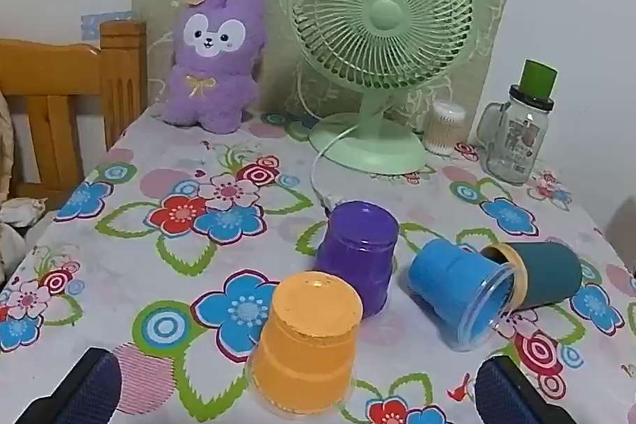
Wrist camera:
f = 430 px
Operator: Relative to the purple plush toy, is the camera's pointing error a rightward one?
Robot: yes
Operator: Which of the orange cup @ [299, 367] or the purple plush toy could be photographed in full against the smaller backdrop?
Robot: the orange cup
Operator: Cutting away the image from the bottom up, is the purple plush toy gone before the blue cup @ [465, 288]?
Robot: no
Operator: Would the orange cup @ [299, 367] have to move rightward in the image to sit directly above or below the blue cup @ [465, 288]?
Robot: yes
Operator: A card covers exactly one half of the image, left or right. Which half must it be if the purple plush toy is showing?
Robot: right
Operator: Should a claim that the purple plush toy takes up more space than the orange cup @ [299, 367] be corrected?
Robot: no
